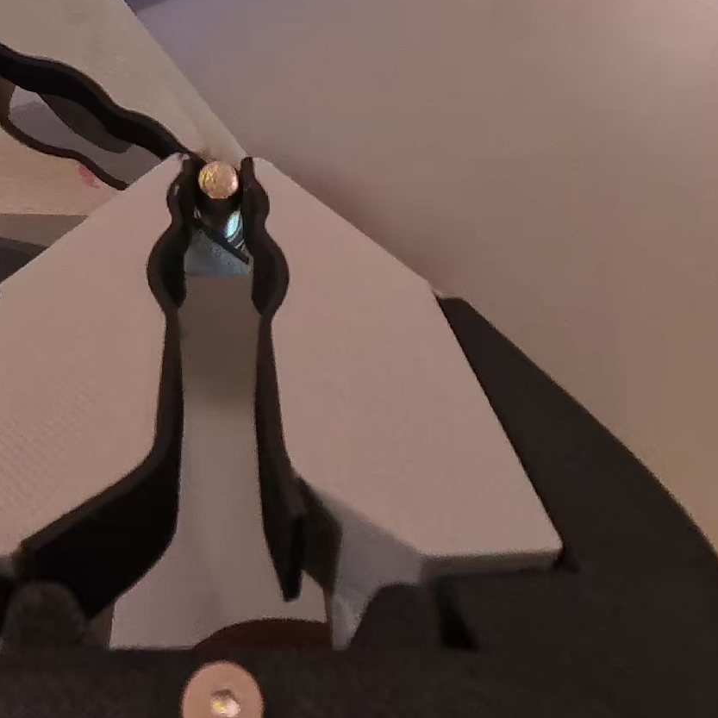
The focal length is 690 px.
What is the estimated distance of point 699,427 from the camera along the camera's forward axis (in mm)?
230

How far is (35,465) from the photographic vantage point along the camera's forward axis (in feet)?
0.228

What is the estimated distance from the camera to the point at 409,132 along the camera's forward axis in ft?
0.858

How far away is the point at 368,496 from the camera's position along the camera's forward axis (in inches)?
2.92

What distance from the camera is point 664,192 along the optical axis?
260 mm
